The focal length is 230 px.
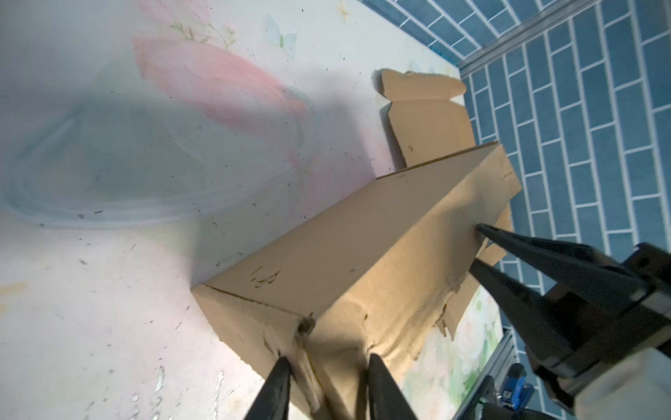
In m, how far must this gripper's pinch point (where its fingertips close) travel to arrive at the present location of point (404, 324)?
0.042

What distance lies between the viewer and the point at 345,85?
34.8cm

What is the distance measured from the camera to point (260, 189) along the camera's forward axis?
0.248 metres

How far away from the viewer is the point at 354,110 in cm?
35.6

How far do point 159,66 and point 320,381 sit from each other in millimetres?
259

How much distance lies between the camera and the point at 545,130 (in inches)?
23.49

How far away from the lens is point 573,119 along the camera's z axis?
0.557m

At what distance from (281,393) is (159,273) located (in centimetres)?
16.4

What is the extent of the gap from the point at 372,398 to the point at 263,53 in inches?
12.47

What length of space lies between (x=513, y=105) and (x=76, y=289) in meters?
0.899

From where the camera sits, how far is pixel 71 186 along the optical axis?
0.532 ft

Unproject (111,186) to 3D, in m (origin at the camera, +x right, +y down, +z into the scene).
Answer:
(-0.160, -0.030, 0.175)

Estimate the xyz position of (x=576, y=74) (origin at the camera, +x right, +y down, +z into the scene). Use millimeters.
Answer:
(578, -335, 546)

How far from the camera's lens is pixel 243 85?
0.249m

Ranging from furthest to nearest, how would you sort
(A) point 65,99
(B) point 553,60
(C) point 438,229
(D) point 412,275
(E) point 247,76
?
(B) point 553,60, (E) point 247,76, (A) point 65,99, (C) point 438,229, (D) point 412,275

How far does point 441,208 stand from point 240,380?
8.61 inches

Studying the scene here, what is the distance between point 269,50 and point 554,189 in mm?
730

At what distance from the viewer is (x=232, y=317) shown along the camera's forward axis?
138 millimetres

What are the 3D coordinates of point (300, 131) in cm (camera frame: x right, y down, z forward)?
(-3.2, -11.3, 28.9)

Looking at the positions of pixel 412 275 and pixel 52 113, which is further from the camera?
pixel 52 113

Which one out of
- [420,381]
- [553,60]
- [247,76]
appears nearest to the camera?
[247,76]

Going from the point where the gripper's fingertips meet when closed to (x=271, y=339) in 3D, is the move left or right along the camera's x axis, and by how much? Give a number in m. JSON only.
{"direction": "left", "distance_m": 0.022}

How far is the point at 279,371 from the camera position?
0.084 metres

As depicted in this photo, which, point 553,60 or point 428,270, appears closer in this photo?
point 428,270

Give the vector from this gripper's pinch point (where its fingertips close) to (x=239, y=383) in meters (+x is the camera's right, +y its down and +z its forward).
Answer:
(-0.079, 0.081, 0.122)

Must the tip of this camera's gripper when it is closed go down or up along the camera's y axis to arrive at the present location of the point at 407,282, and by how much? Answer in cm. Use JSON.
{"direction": "up", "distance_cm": 2.6}

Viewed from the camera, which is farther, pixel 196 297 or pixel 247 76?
pixel 247 76
